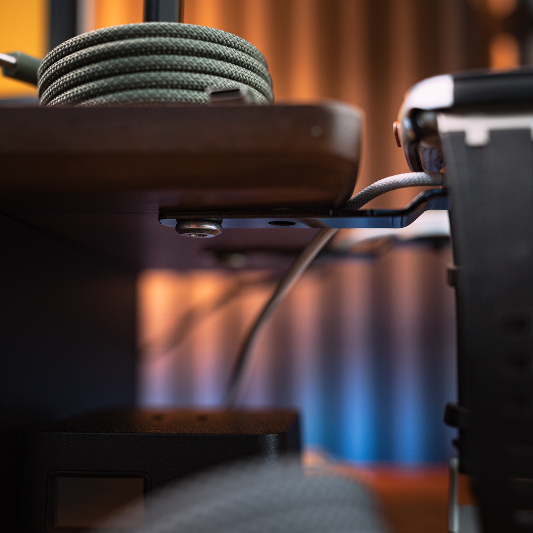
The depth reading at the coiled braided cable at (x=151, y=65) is 15.0 cm.
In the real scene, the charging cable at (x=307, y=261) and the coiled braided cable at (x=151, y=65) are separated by 7.0 cm, point to point.
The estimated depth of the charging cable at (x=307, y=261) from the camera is 19.0 cm.
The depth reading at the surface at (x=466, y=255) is 12.5 cm.
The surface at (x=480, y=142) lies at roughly 12.7 cm from the camera.
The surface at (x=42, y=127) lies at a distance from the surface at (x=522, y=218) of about 9.1 cm.
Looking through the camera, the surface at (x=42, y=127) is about 12.8 cm away.
